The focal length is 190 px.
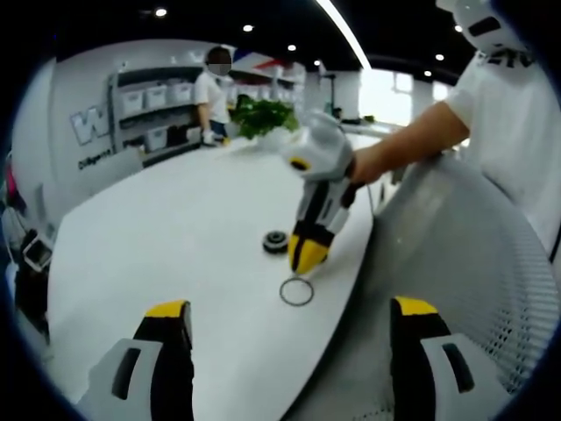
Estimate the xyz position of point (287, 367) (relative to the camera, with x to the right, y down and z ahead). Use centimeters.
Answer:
(0.1, 15.3, 14.4)

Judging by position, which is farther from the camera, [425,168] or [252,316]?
[425,168]

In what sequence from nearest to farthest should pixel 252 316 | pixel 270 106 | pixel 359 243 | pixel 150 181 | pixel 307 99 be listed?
pixel 252 316 < pixel 359 243 < pixel 150 181 < pixel 270 106 < pixel 307 99

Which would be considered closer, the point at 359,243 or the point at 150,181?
the point at 359,243

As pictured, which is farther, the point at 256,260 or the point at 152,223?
the point at 152,223

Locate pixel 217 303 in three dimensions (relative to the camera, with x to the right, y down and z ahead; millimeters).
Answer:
(-89, 112, 211)

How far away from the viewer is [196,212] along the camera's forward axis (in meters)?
0.41

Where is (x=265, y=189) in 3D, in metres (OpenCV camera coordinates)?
(-0.059, -0.072, 0.505)

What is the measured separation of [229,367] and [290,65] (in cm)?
477.4

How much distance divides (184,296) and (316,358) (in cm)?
18.7

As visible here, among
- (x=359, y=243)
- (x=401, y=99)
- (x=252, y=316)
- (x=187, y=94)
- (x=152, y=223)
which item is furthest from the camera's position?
(x=401, y=99)

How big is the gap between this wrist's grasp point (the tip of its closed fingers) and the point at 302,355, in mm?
97

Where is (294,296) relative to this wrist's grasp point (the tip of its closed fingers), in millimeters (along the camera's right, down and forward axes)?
(6, 44, 110)

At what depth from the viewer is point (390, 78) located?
129.52 inches

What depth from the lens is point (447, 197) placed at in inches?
7.04

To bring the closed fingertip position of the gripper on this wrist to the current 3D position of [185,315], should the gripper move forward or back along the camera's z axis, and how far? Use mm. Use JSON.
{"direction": "back", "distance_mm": 32}

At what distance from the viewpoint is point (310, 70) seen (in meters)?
4.02

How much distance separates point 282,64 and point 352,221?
14.392ft

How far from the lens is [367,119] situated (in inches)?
130.29

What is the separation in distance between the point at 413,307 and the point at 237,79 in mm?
3549

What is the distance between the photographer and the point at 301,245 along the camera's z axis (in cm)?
24.1

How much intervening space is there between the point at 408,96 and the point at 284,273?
531.1cm

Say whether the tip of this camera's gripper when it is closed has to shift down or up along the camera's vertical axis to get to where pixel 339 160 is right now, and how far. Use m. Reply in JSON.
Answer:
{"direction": "up", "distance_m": 0.122}

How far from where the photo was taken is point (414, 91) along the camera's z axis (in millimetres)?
3110

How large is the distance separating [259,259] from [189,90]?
2396 mm

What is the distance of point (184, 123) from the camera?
2242 mm

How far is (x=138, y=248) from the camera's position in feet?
0.95
